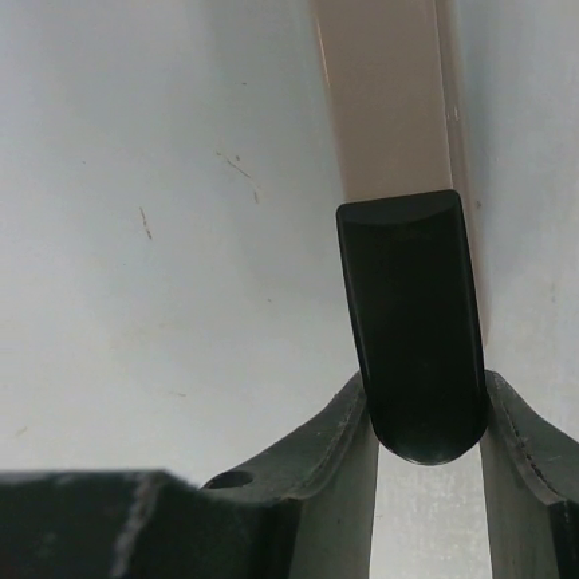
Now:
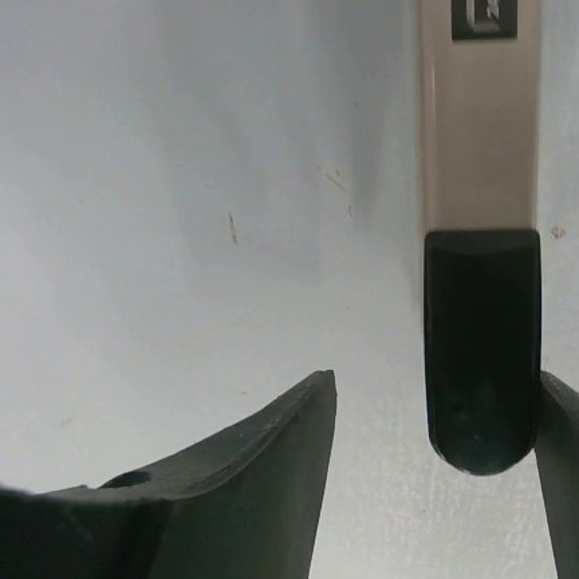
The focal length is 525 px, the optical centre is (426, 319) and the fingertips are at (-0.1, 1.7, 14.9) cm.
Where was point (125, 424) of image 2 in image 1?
[77, 433]
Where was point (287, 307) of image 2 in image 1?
[211, 304]
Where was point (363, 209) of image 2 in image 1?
[270, 195]
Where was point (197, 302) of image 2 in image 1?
[123, 303]
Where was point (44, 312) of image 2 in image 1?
out of view
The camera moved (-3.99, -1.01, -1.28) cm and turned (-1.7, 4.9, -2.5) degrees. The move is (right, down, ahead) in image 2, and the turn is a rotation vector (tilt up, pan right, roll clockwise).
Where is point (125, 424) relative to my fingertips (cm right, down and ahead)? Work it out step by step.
Same point in image 1: (77, 433)
Lens distortion: small
Corrected for the turn = (77, 433) rotated by (1.7, -4.9, 2.5) degrees = (6, 406)
Disparity in x = 6 − 125 = -119 px
Pixels from centre = 6 − 426 = -420 px
Depth = (focal length × move right − pixels from centre × move ahead) / disparity = (525 × (-3.99) − (-420) × (-1.28)) / (-119) = (-2094.75 − 537.6) / (-119) = -2632.35 / (-119) = 22.1 cm
Right of the camera ≈ -12.8 cm
Down from the camera ≈ 4.5 cm
From the fingertips = (right, down, depth) − fingertips = (-12.8, 4.5, 22.1) − (-0.1, 1.7, 14.9) = (-12.7, 2.8, 7.2) cm
Between the fingers? no
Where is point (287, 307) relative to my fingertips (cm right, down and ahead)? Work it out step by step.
Same point in image 1: (211, 304)
Lens distortion: small
Corrected for the turn = (211, 304) rotated by (1.7, -4.9, 2.5) degrees = (157, 277)
Disparity in x = 157 − 287 = -130 px
Pixels from centre = 157 − 426 = -269 px
Depth = (focal length × move right − pixels from centre × move ahead) / disparity = (525 × (-3.99) − (-269) × (-1.28)) / (-130) = (-2094.75 − 344.32) / (-130) = -2439.07 / (-130) = 18.8 cm
Right of the camera = (x − centre x) × depth / focal length = (287 − 426) × 18.8 / 525 = -5.0 cm
Down from the camera = (y − centre y) × depth / focal length = (307 − 319) × 18.8 / 525 = -0.4 cm
From the fingertips = (right, down, depth) − fingertips = (-5.0, -0.4, 18.8) − (-0.1, 1.7, 14.9) = (-4.9, -2.1, 3.9) cm
Between the fingers? no
